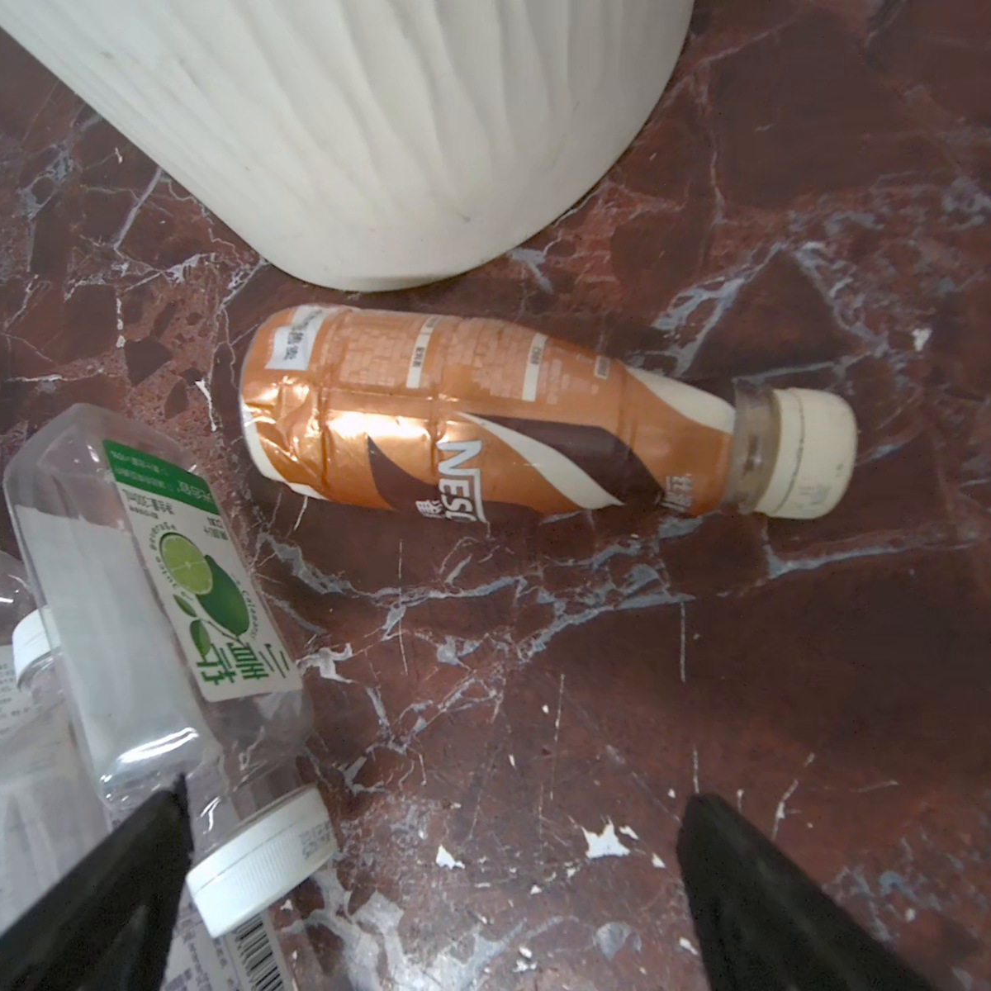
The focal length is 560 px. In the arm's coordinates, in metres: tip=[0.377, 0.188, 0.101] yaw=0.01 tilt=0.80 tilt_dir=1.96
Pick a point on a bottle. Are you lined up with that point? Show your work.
Bottle: at (444, 418)
Going straight down, the gripper lands at: (524, 745)
Error right in the image ≈ -0.006 m
Error up in the image ≈ 0.081 m
Image right, in the arm's axes = (cos(yaw), sin(yaw)) = (cos(0.01), sin(0.01)) = (1.000, 0.010)
Image up, in the arm's axes = (-sin(yaw), cos(yaw)) = (-0.010, 1.000)
Move = error right × image right + error up × image up = -0.006 × (1.000, 0.010) + 0.081 × (-0.010, 1.000) = (-0.007, 0.081) m
Target = tip + move = (0.377, 0.188) + (-0.007, 0.081) = (0.370, 0.269) m
Distance to move = √((-0.007)² + 0.081²) = 0.081 m
Lined up (within 0.02 m)? 0.081 ≥ 0.02, so no
